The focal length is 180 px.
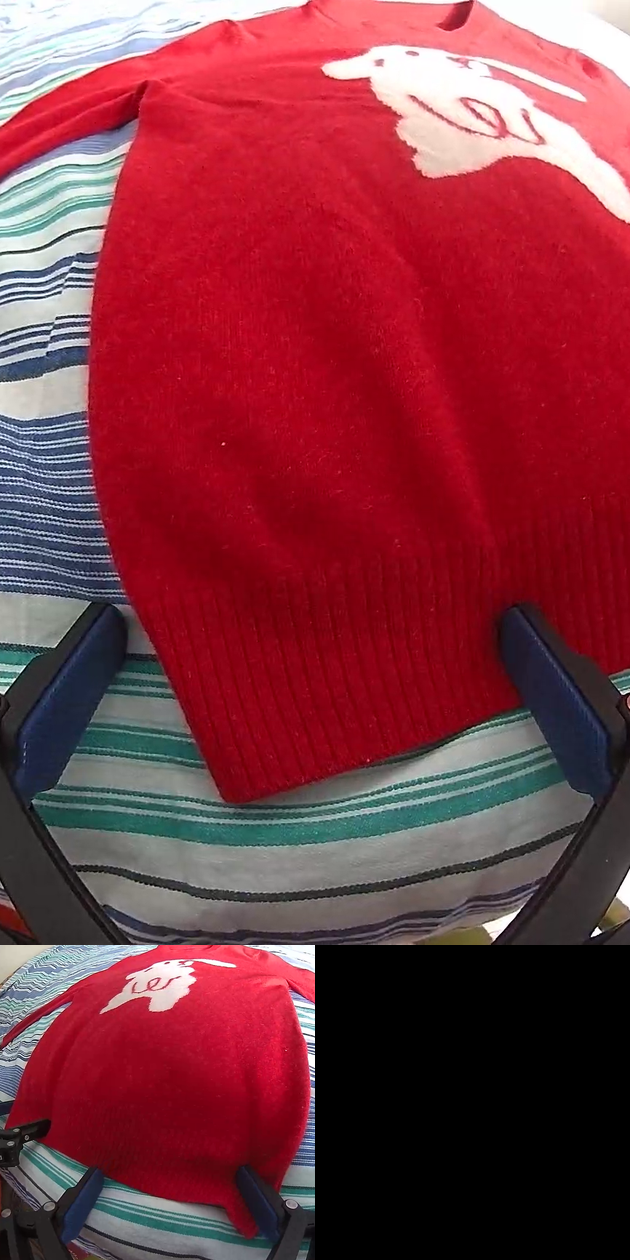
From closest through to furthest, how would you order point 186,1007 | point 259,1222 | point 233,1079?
1. point 259,1222
2. point 233,1079
3. point 186,1007

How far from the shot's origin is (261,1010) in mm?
146

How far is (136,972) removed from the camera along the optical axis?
0.28m

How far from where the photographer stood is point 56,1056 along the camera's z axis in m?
0.20

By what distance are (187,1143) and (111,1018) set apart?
17.4cm

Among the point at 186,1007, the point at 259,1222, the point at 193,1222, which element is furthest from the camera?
the point at 186,1007

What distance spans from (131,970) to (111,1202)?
1.316 feet

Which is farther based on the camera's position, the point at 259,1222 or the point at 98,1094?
the point at 98,1094

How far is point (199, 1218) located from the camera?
8.6cm

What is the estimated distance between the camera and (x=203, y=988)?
7.52 inches

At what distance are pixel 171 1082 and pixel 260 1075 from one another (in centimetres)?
6.9

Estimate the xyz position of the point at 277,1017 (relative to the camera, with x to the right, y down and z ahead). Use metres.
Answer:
(0.121, -0.091, 0.135)

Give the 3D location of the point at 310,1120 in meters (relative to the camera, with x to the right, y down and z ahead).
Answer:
(0.112, 0.010, 0.093)

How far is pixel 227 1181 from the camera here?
93mm

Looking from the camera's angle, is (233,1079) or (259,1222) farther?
(233,1079)

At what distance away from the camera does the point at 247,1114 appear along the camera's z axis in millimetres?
107

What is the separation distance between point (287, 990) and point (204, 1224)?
282 mm

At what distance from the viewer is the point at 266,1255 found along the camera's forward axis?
57mm

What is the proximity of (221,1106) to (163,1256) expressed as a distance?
10.6 centimetres

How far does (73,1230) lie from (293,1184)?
127mm

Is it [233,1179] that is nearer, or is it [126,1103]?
[233,1179]

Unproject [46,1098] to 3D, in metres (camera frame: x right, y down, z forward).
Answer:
(-0.128, -0.007, 0.176)

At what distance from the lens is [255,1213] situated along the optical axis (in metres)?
0.07
